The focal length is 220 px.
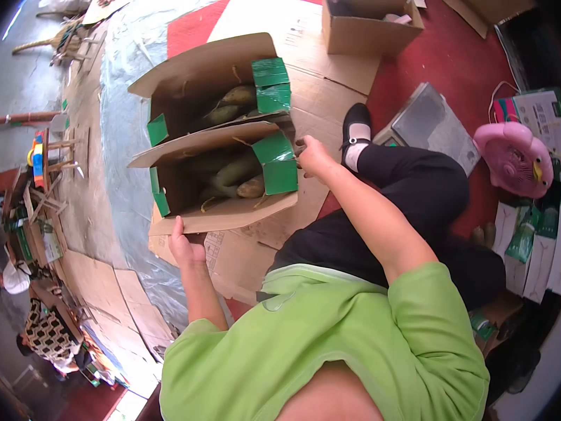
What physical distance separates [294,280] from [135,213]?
84.0 centimetres

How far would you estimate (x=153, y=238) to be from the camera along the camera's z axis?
85.4 cm

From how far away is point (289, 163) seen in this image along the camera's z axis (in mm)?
423

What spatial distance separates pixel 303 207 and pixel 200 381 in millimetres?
615

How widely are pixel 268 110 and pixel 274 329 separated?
0.39m

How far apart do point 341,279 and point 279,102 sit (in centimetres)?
35.3

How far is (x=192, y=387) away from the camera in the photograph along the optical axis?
0.14 meters

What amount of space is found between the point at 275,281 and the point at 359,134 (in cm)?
47.5

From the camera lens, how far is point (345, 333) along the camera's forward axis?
0.668ft

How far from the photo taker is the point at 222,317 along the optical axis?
0.38 metres

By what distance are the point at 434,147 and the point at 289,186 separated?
0.48 m

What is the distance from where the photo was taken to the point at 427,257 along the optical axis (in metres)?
0.21

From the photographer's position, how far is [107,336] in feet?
4.32

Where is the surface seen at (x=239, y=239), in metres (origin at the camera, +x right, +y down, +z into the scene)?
(-0.151, 0.106, 0.776)

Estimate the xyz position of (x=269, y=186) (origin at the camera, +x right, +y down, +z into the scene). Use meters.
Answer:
(-0.022, -0.047, 0.422)

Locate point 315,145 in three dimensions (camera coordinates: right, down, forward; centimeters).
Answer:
(6.6, -12.1, 38.5)

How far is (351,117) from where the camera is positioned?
610 millimetres

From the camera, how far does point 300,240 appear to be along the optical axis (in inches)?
16.10
